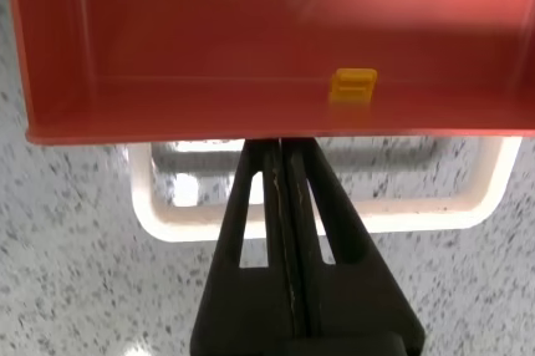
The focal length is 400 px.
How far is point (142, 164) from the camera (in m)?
0.17
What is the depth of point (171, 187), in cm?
18.3
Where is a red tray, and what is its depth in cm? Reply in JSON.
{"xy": [190, 32], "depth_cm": 15.5}
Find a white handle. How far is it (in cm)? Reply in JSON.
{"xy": [179, 224], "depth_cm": 18.1}
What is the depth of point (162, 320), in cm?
21.0
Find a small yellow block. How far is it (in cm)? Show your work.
Pixel: (353, 81)
Opposite edges: (331, 85), (375, 85)
Size in the image = 375 - 331 = 44 px
Real size ≈ 1.6 cm
Distance from the camera = focal length * real size / size in the image = 400 * 1.6 / 44 = 14.5 cm
